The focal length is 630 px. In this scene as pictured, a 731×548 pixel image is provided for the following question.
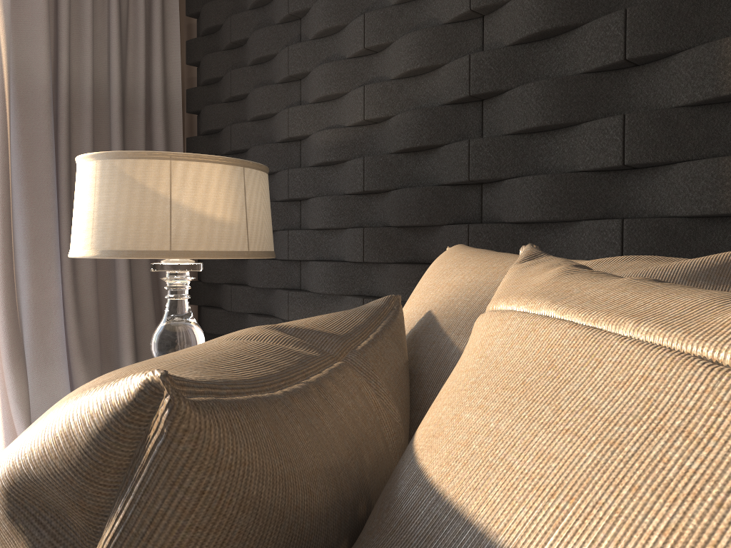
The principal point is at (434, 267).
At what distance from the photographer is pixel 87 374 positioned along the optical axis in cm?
231

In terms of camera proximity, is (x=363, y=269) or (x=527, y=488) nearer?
(x=527, y=488)

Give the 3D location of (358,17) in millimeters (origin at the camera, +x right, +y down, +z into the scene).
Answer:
(-216, -710, 1781)

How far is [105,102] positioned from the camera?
2498mm

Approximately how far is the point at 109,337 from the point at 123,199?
1.37 meters

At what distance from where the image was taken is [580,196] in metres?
1.28

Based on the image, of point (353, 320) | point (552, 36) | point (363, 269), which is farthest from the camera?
point (363, 269)

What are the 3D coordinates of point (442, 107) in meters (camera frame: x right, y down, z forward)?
(0.02, -0.40, 1.56)

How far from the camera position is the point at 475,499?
26 cm

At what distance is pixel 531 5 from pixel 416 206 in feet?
1.79

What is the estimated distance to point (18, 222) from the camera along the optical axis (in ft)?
7.23

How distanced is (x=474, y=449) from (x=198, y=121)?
2.63 m

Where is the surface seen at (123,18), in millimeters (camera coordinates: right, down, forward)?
(-1239, -994, 2506)

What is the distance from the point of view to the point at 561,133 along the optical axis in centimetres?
134

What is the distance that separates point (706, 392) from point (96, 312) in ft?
8.39

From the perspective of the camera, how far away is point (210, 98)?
252cm

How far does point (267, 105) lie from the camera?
2.15 metres

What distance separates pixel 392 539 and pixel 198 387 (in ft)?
0.36

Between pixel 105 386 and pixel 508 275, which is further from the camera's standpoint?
pixel 508 275

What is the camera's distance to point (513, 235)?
4.65 feet

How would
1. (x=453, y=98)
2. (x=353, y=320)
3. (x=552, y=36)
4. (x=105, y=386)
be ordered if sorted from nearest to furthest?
1. (x=105, y=386)
2. (x=353, y=320)
3. (x=552, y=36)
4. (x=453, y=98)

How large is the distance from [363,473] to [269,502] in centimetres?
14

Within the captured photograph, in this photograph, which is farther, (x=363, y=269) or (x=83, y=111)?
(x=83, y=111)
